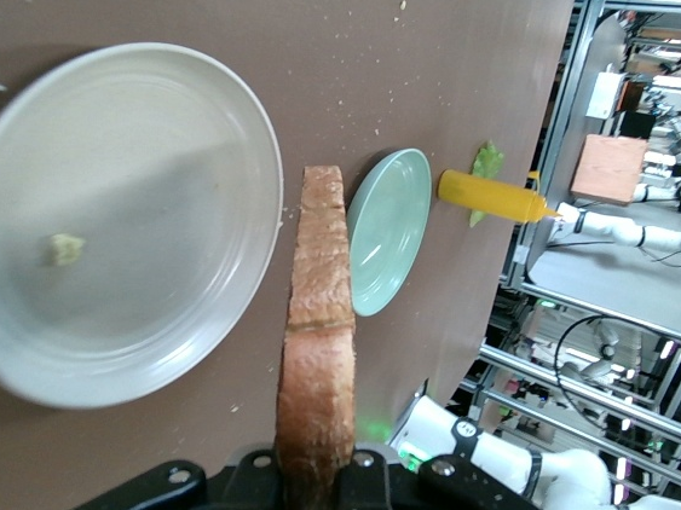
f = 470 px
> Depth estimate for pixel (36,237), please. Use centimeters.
Approx. 20.2 centimeters.
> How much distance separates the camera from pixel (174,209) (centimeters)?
Approx. 28.1 centimeters.
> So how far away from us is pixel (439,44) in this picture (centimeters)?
Approx. 54.0 centimeters.
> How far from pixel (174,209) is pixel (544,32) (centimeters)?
Approx. 98.7 centimeters.
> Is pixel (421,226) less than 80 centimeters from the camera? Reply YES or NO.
YES.
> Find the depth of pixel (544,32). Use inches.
Approx. 38.5 inches.
